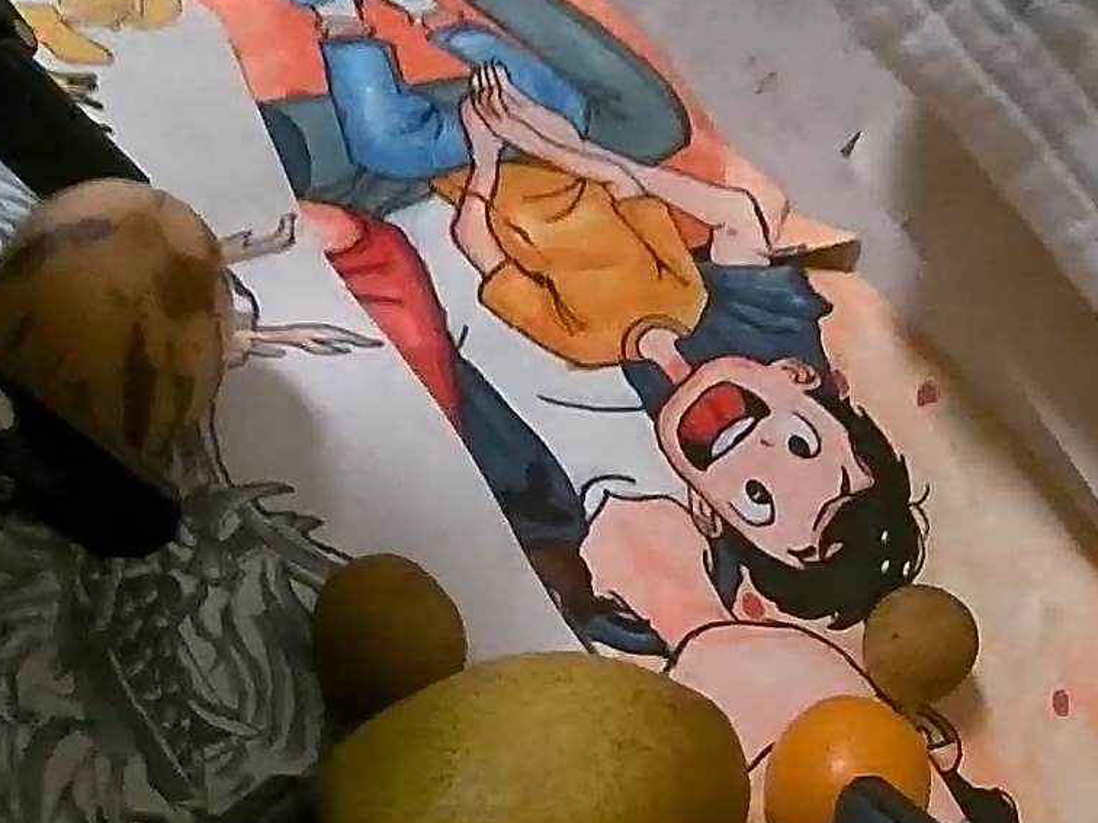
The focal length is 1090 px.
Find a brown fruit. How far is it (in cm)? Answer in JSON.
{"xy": [385, 635], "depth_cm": 17.7}
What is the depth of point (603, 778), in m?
0.140
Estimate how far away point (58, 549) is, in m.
0.176
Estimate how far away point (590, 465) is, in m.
0.244
